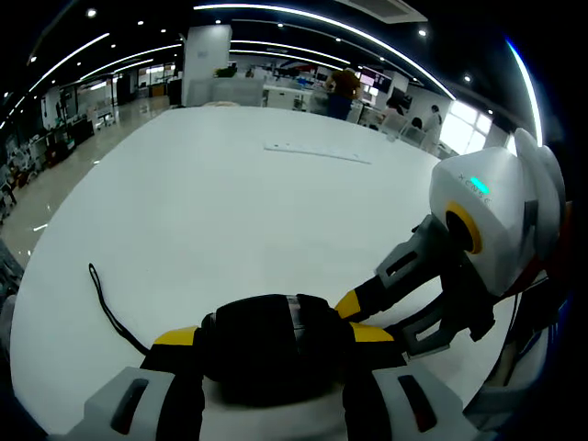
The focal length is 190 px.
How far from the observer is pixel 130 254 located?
17.4cm

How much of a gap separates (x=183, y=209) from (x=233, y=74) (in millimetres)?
3438

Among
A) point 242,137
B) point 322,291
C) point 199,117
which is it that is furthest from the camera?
point 199,117

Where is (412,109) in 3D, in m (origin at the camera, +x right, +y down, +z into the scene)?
(3.660, -3.470, 3.750)

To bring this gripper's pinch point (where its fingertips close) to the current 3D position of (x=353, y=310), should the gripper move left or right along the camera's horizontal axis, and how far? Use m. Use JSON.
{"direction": "right", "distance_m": 0.052}

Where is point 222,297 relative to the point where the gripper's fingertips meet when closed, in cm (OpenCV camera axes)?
(-5.9, 0.0, 5.2)

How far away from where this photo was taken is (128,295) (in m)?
0.14

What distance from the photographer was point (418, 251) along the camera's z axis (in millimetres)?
120

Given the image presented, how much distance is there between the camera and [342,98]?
212.5 centimetres

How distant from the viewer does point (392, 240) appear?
26.5 centimetres

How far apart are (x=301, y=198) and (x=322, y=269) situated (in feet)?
0.42

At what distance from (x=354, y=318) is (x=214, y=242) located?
0.531 ft

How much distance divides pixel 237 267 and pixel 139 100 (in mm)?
6122

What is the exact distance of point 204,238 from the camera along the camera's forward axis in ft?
0.69

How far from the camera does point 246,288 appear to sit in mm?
179

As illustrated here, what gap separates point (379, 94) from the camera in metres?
2.54

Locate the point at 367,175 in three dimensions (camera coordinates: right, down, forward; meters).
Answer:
(0.203, -0.139, 0.420)

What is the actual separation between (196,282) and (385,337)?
0.540 feet

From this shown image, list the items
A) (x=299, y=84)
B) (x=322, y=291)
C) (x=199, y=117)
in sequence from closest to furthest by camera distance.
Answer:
1. (x=322, y=291)
2. (x=199, y=117)
3. (x=299, y=84)

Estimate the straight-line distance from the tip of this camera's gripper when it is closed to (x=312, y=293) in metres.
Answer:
0.07

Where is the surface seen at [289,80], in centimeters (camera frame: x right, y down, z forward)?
(18.9, -402.6, 399.7)

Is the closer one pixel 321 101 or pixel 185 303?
pixel 185 303

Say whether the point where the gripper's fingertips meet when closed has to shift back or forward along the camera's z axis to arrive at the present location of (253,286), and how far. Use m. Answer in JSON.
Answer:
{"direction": "forward", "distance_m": 0.066}

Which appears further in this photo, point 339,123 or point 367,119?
point 367,119

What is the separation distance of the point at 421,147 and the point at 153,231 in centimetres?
405.5

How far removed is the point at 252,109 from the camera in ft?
2.48

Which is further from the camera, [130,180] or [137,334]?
[130,180]
